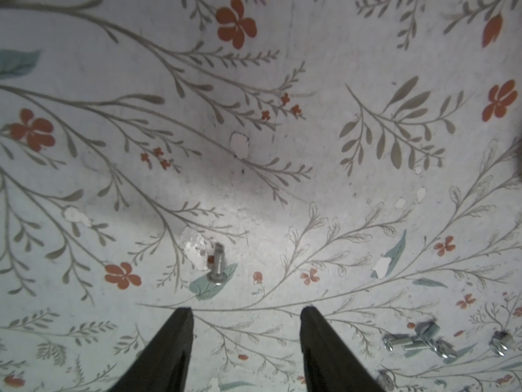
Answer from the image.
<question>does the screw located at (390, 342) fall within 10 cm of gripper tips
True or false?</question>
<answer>false</answer>
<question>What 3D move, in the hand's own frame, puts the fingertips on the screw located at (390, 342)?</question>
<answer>10.7 cm to the right; 8.3 cm down; 4.0 cm forward</answer>
